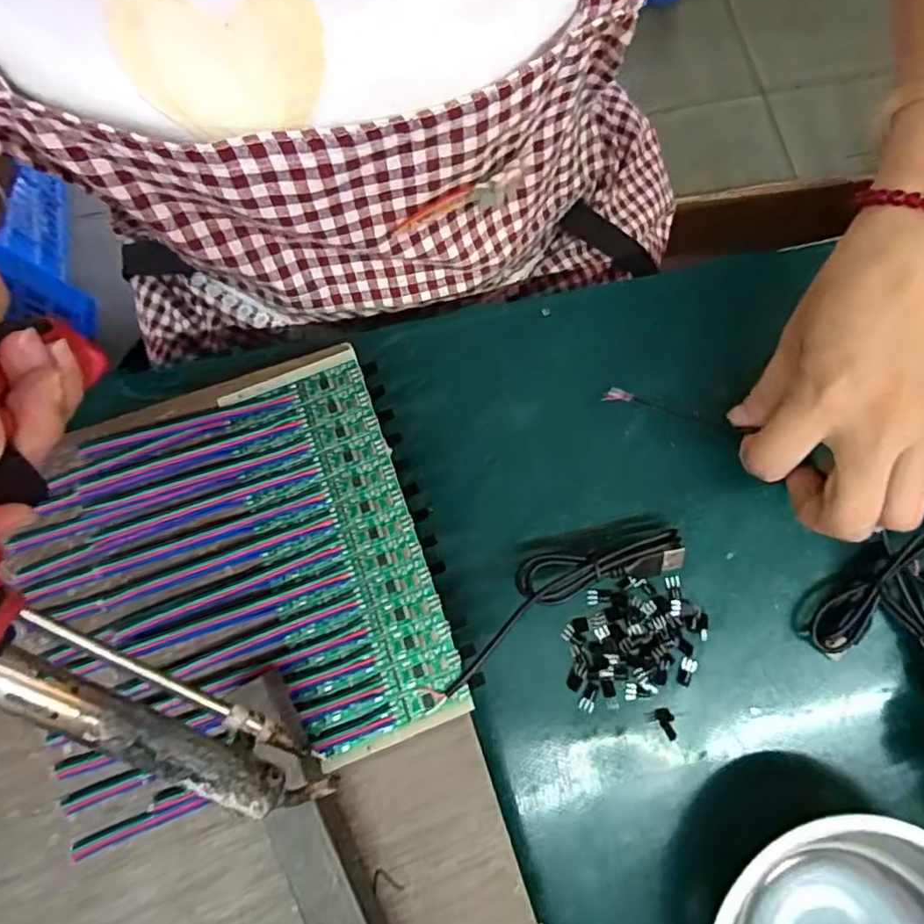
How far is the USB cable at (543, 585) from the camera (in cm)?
27.9
